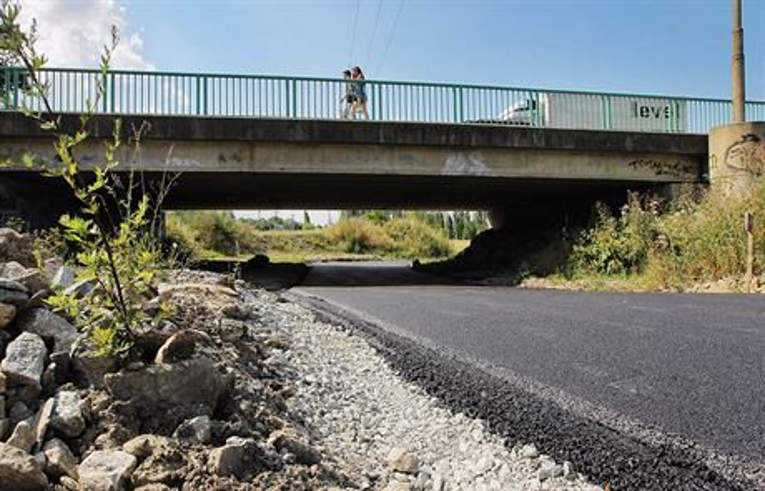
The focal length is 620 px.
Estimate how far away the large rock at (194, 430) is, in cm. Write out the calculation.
Edge pixels: (172, 434), (211, 434)
True span: about 17.5 cm
Span in pixels = 211 - 172 = 39 px
Depth = focal length * true span / span in pixels = 620 * 17.5 / 39 = 278.2 cm
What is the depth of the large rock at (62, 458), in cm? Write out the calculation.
Edge pixels: (58, 438), (58, 476)
True span: about 15.4 cm
Span in pixels = 476 - 438 = 38 px
Depth = focal length * true span / span in pixels = 620 * 15.4 / 38 = 251.3 cm
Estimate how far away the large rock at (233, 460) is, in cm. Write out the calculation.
Edge pixels: (208, 456), (259, 456)
True span: about 21.6 cm
Span in pixels = 259 - 208 = 51 px
Depth = focal length * true span / span in pixels = 620 * 21.6 / 51 = 262.6 cm
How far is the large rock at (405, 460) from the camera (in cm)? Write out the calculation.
Edge pixels: (386, 460), (419, 460)
True span: about 17.0 cm
Span in pixels = 419 - 386 = 33 px
Depth = focal length * true span / span in pixels = 620 * 17.0 / 33 = 319.4 cm
